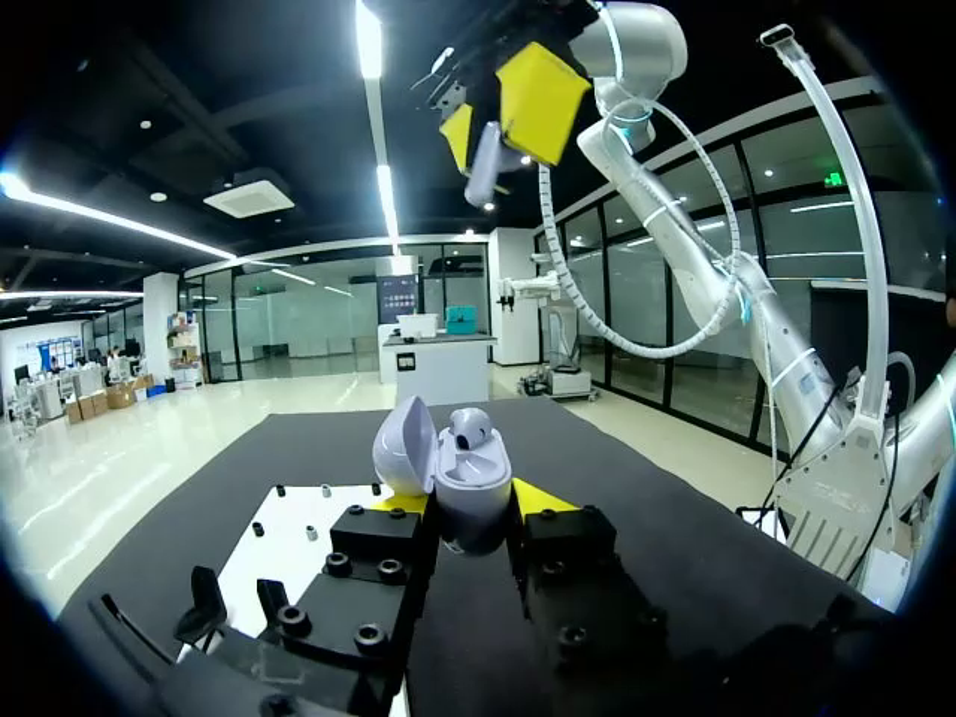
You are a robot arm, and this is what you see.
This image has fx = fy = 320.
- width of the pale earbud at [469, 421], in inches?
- Around 0.6 inches
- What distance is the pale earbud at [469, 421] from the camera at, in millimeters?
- Around 117 millimeters
